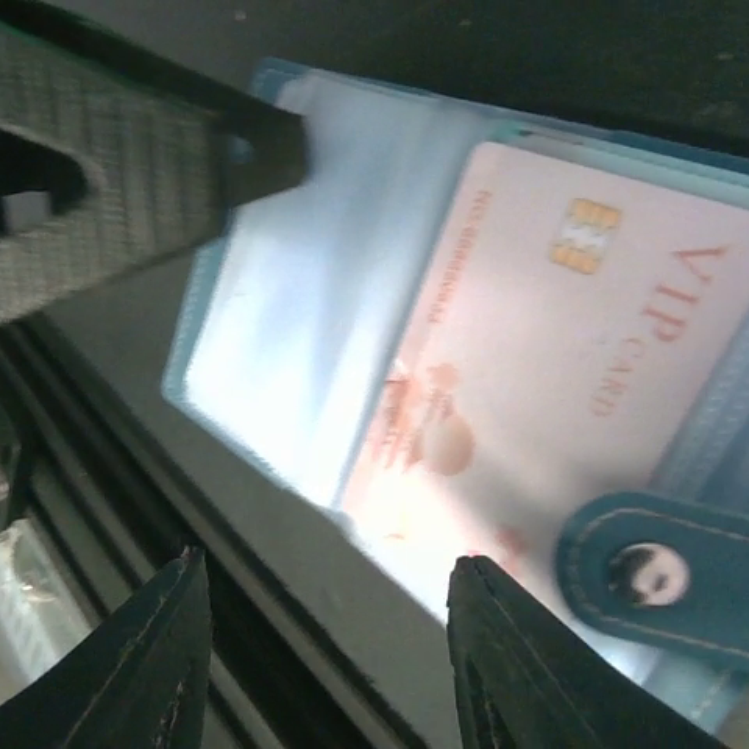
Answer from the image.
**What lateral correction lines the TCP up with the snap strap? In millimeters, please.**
54mm right

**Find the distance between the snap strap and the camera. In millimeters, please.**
87mm

